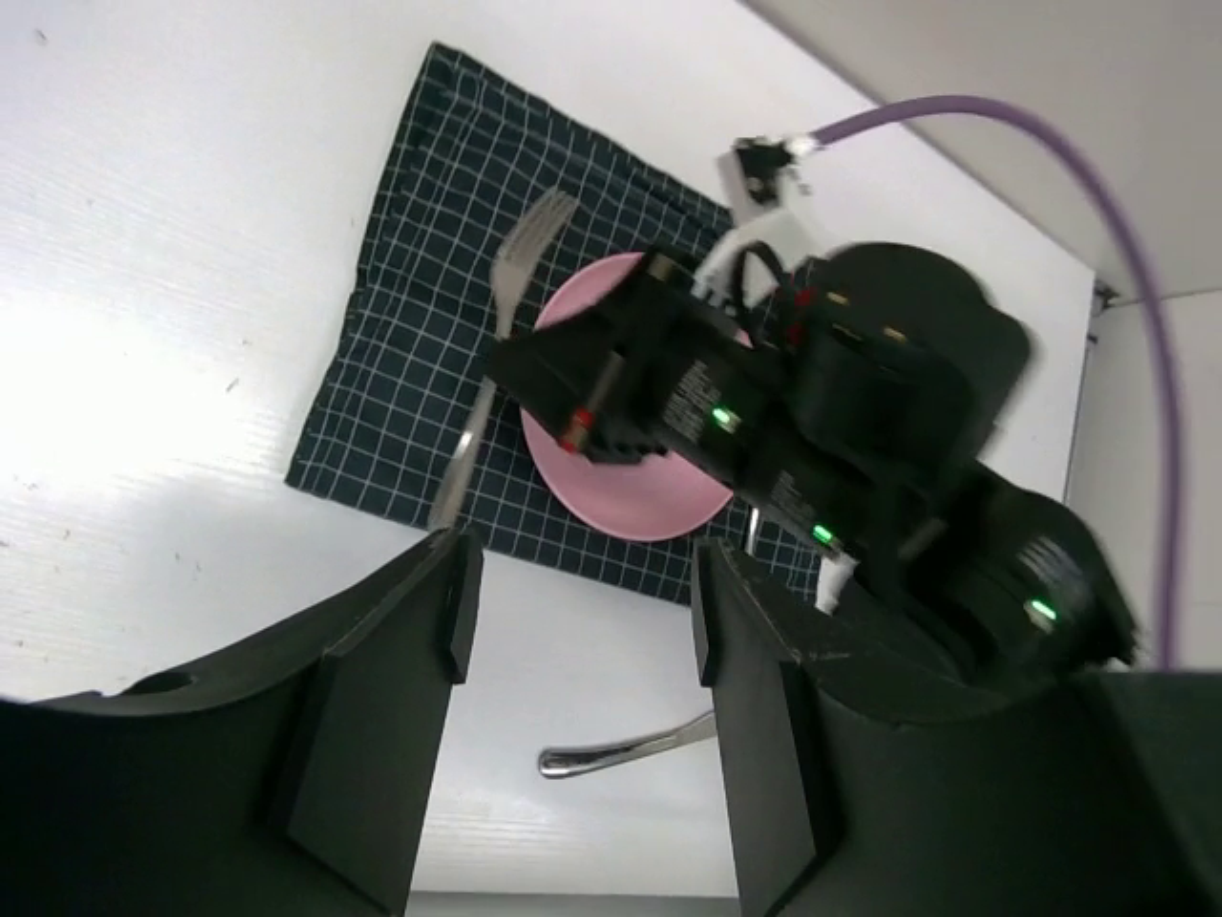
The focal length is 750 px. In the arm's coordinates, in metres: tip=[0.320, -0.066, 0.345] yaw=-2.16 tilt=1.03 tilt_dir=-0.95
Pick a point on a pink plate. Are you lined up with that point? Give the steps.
Pink plate: at (659, 497)
Going straight down, the gripper lands at: (314, 515)
Offset right in the picture ≈ 0.230 m
Offset up in the picture ≈ 0.013 m
Picture right, in the arm's axes = (cos(yaw), sin(yaw)) = (cos(-2.16), sin(-2.16)) = (-0.556, -0.831)
Picture up, in the arm's axes = (-sin(yaw), cos(yaw)) = (0.831, -0.556)
Move = offset right × picture right + offset up × picture up = 0.230 × (-0.556, -0.831) + 0.013 × (0.831, -0.556) = (-0.117, -0.198) m
Target = tip + move = (0.320, -0.066) + (-0.117, -0.198) = (0.203, -0.264) m
Length of the move = √((-0.117)² + (-0.198)²) = 0.230 m
Lined up (within 0.02 m)? 0.230 ≥ 0.02, so no
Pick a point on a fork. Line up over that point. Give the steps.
Fork: at (516, 262)
Going straight down, the gripper lands at: (314, 515)
Offset right in the picture ≈ 0.118 m
Offset up in the picture ≈ 0.165 m
Picture right, in the arm's axes = (cos(yaw), sin(yaw)) = (cos(-2.16), sin(-2.16)) = (-0.556, -0.831)
Picture up, in the arm's axes = (-sin(yaw), cos(yaw)) = (0.831, -0.556)
Move = offset right × picture right + offset up × picture up = 0.118 × (-0.556, -0.831) + 0.165 × (0.831, -0.556) = (0.072, -0.190) m
Target = tip + move = (0.320, -0.066) + (0.072, -0.190) = (0.392, -0.256) m
Length of the move = √(0.072² + (-0.190)²) = 0.203 m
Lined up already (within 0.02 m)? 0.203 ≥ 0.02, so no
